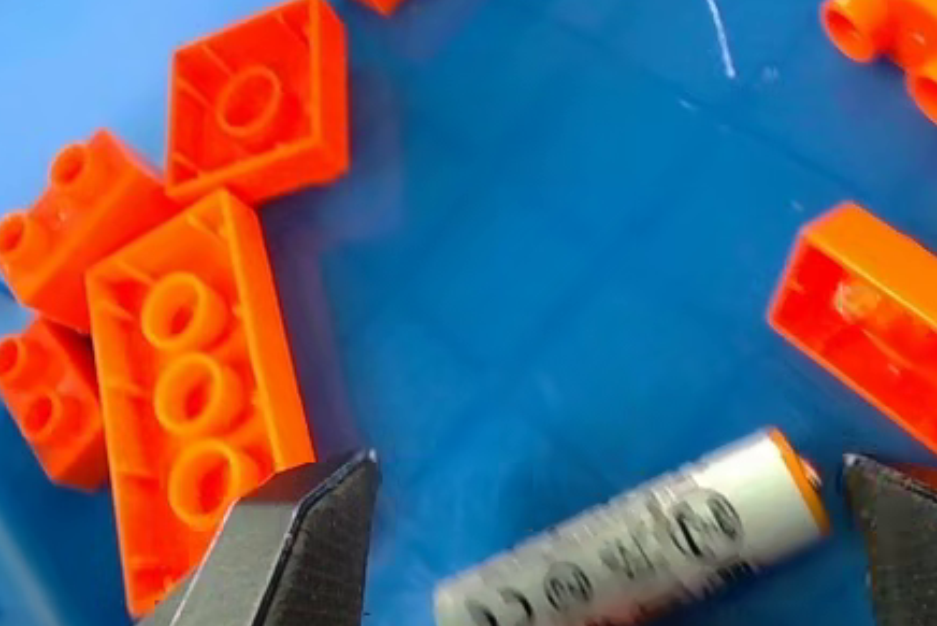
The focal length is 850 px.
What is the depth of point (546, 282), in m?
0.130
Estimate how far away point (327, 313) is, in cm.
14.2
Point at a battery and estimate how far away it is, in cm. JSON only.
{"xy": [736, 513], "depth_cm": 9.7}
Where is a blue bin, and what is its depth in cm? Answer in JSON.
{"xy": [607, 117], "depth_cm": 13.5}
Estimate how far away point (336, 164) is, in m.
0.143
